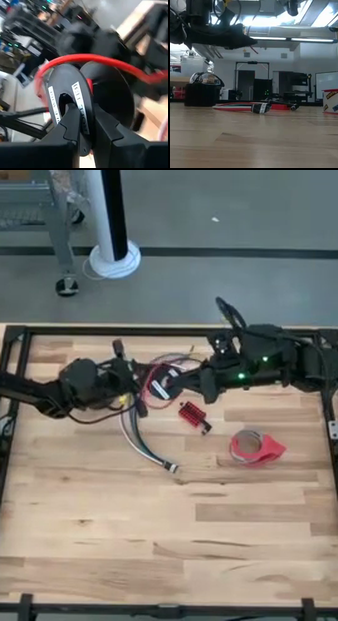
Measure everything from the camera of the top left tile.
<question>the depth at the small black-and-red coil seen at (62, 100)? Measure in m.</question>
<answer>0.123</answer>
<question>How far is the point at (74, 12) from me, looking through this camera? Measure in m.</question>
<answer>2.394</answer>
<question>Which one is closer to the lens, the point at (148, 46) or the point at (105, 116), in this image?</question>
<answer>point at (105, 116)</answer>
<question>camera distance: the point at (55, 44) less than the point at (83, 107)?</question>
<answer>no</answer>
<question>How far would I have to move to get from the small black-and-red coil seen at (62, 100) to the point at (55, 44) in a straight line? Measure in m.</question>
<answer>0.260</answer>
